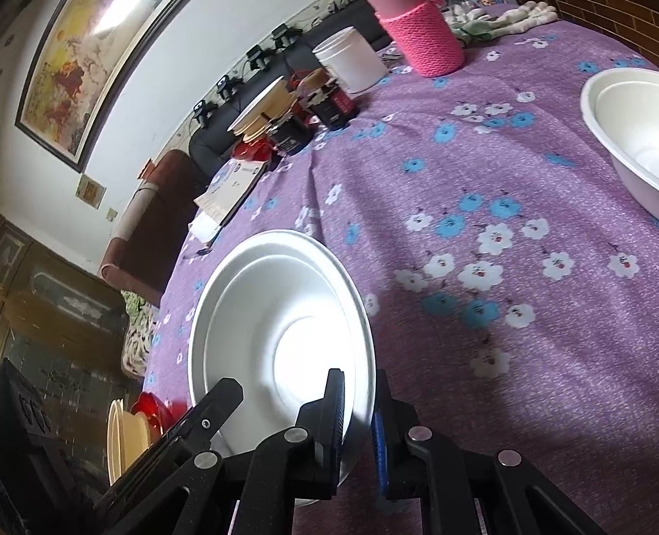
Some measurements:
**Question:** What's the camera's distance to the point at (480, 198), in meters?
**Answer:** around 0.192 meters

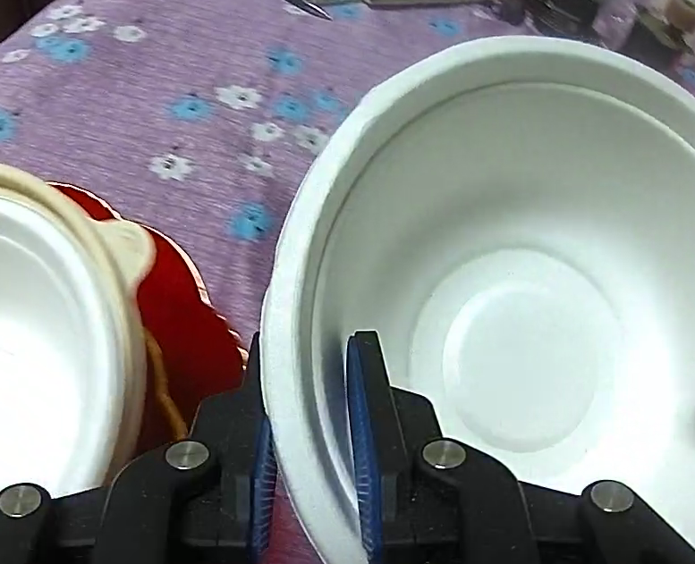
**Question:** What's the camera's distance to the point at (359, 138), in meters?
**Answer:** around 0.116 meters

